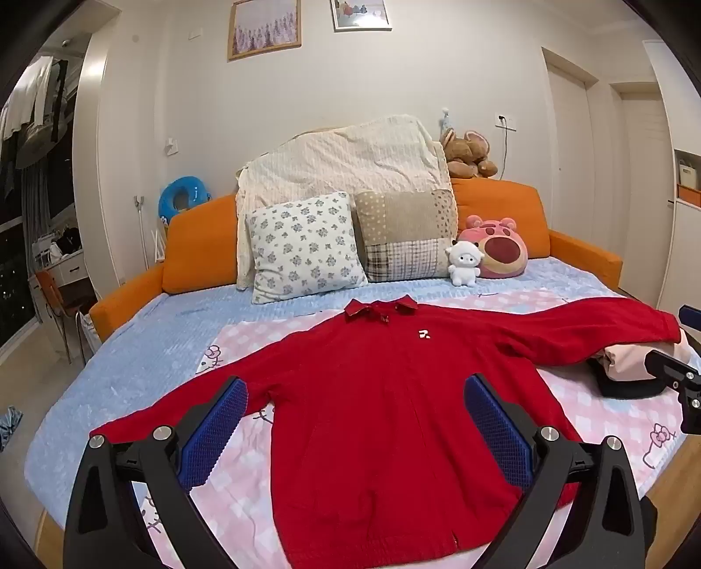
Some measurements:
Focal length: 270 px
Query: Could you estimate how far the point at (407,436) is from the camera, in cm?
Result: 36.2cm
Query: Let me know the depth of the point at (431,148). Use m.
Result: 1.098m
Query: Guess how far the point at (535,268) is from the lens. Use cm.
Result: 104.2cm
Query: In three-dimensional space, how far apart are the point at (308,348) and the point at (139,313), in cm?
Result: 78.9cm
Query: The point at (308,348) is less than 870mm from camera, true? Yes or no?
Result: Yes
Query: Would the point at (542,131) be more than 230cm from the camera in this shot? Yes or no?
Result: No
